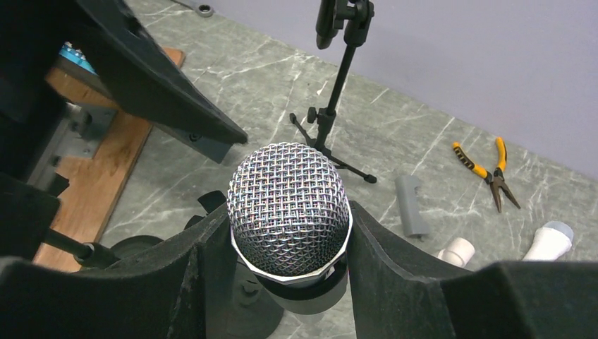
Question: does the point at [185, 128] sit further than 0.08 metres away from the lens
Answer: Yes.

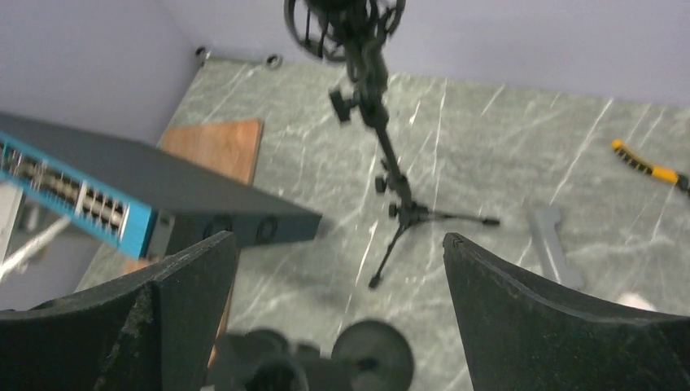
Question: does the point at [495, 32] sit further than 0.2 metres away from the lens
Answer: Yes.

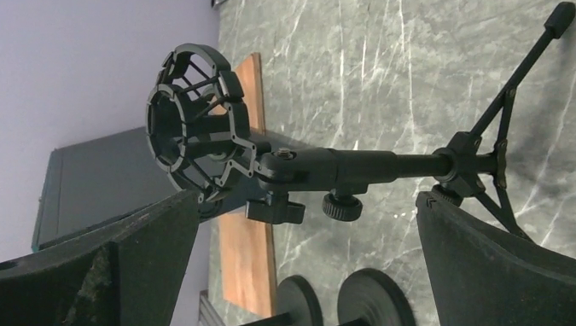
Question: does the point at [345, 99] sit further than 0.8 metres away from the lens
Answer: No.

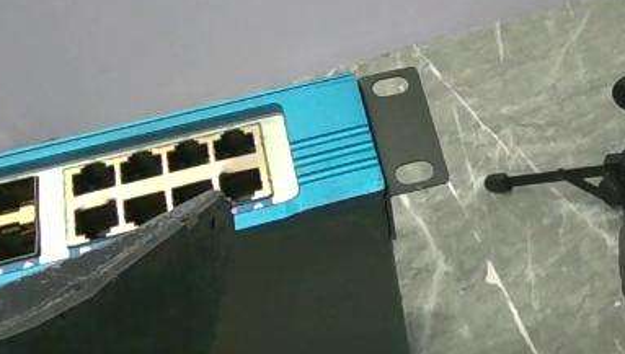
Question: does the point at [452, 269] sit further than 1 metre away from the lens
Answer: No.

